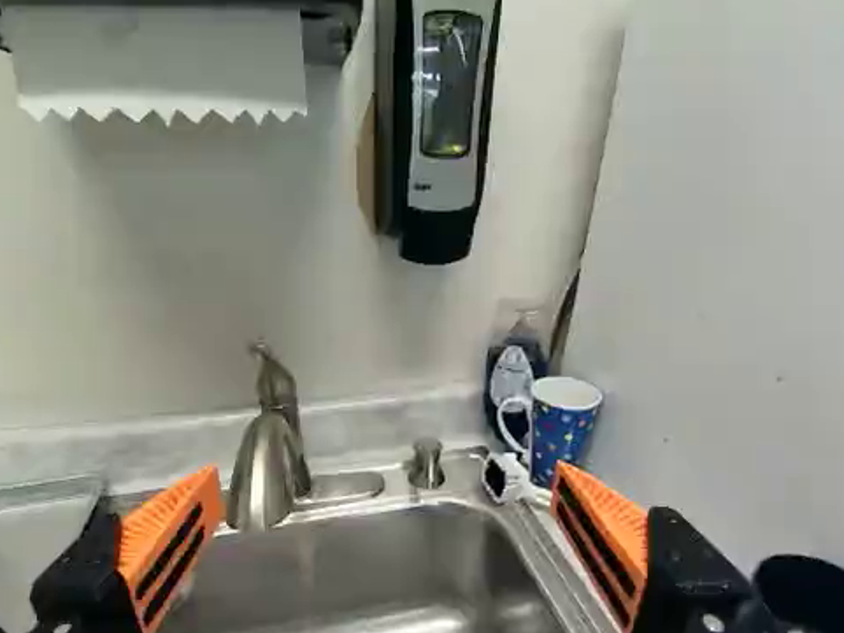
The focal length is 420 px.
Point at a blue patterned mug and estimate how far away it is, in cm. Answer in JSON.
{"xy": [560, 433], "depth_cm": 54.6}
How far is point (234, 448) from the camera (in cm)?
62.8
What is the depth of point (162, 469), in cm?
61.5
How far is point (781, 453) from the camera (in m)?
0.341
